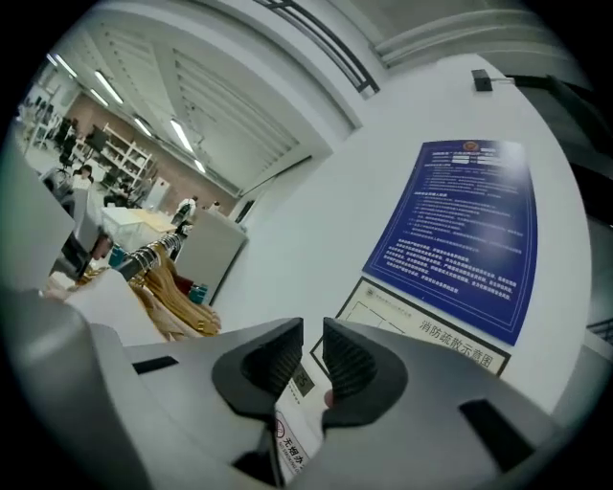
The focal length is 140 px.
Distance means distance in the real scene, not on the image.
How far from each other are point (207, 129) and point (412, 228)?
10.687 feet

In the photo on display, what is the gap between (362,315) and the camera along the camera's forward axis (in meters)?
0.259

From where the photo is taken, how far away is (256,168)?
8.582ft

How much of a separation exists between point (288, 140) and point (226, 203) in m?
5.245

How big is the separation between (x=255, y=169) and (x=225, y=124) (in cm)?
114.0

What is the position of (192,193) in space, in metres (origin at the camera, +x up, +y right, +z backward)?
(2.103, -4.747, -4.725)

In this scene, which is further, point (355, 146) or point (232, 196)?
point (232, 196)

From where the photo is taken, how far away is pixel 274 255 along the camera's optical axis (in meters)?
0.674

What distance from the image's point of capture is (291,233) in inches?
26.04

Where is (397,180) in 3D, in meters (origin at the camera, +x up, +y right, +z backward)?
(0.188, 0.252, -0.358)

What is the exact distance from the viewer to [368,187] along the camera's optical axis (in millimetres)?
440

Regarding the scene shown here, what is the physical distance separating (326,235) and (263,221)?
0.812m

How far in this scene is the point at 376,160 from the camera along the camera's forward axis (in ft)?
1.577

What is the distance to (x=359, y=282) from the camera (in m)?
0.300

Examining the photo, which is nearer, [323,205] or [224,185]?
[323,205]

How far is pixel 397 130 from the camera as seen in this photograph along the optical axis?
484mm

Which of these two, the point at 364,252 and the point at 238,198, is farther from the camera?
the point at 238,198

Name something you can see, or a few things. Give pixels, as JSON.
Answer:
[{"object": "blue notice", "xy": [465, 226]}]
